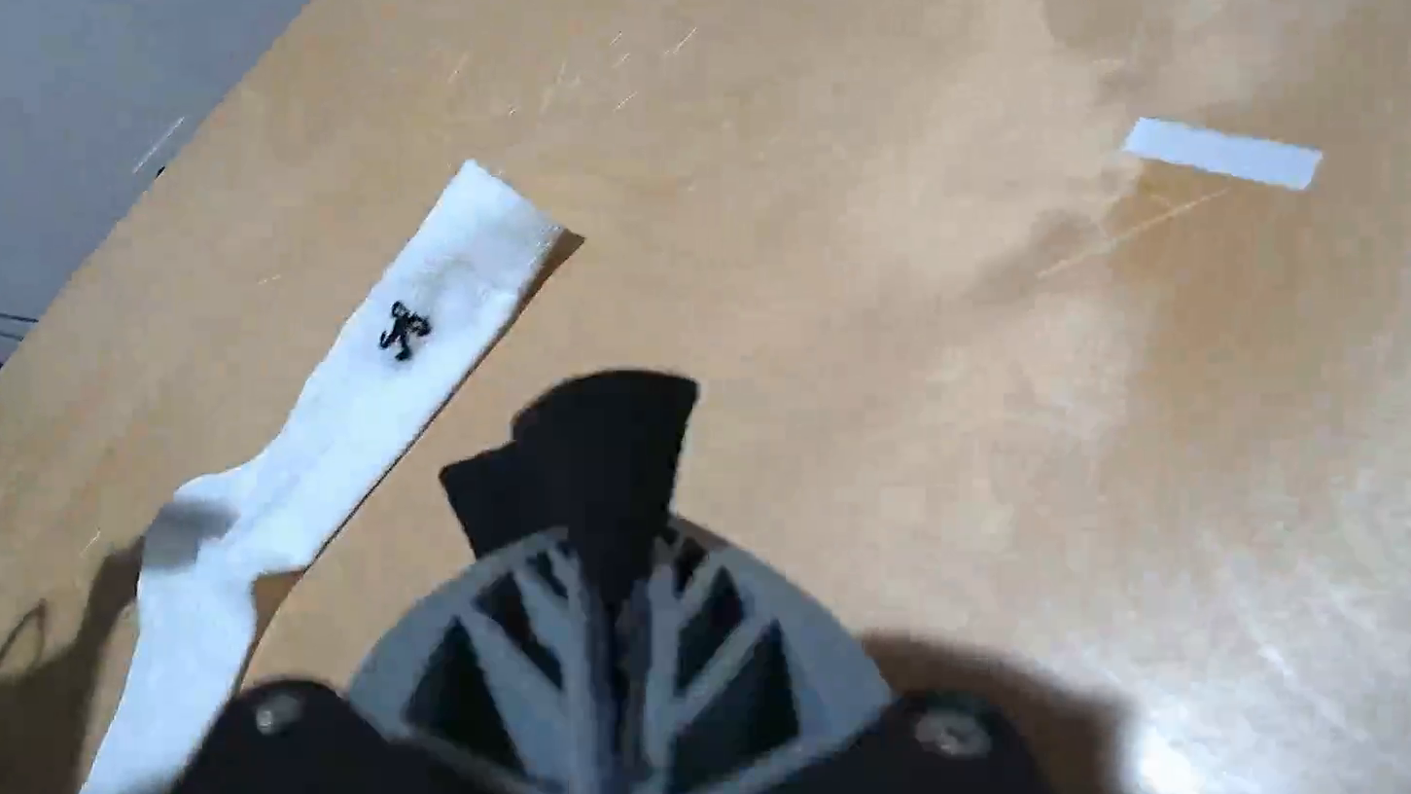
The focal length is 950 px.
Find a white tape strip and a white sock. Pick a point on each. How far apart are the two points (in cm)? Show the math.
White tape strip: at (1179, 144), depth ≈ 20.9 cm
White sock: at (254, 520), depth ≈ 33.2 cm
Offset across the image ≈ 28.6 cm
Depth offset = 33.2 - 20.9 = 12.3 cm
Straight-line distance = √(offset across the image² + depth offset²) = √(28.6² + 12.3²) = 31.1 cm
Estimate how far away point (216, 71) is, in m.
2.11
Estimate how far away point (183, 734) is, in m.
0.29
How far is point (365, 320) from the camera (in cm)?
35.0
